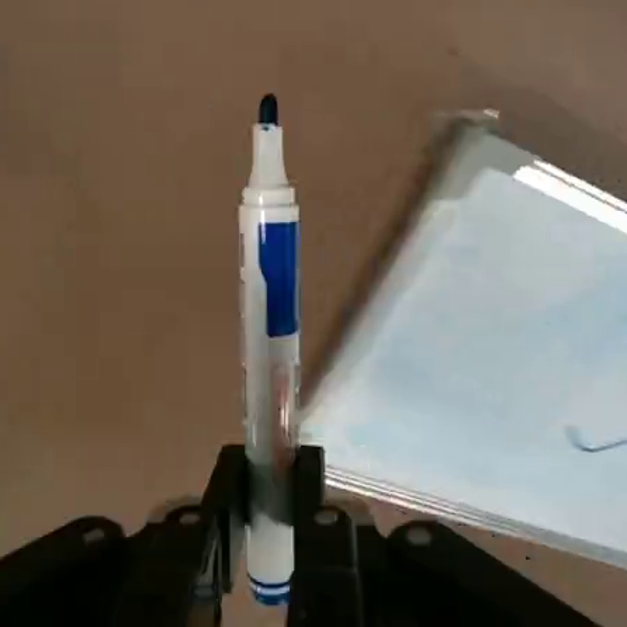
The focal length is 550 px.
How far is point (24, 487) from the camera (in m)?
0.456
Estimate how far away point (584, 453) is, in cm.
45.3
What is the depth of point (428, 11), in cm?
28.9
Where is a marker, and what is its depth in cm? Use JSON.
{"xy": [267, 212], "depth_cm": 12.5}
